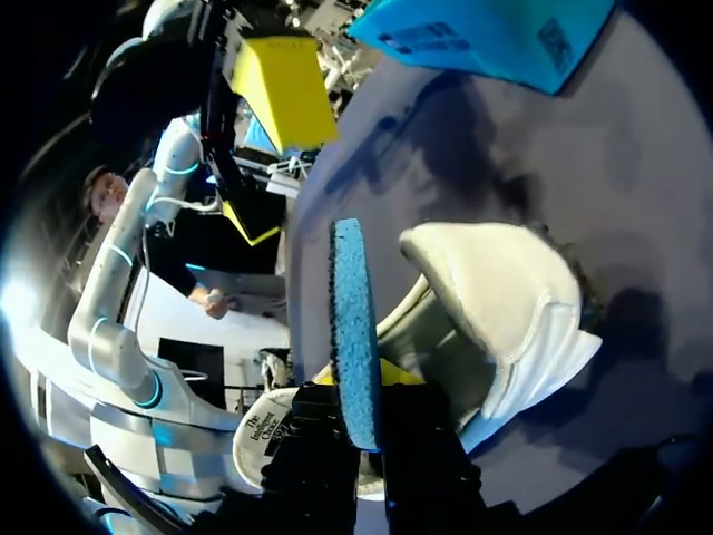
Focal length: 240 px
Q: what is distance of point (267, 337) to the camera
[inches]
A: 115.9
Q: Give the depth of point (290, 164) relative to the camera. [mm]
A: 3575
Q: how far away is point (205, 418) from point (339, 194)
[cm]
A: 72.5
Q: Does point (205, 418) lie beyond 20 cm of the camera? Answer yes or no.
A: yes
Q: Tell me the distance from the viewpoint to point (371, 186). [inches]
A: 13.4
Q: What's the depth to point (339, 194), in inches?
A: 17.6
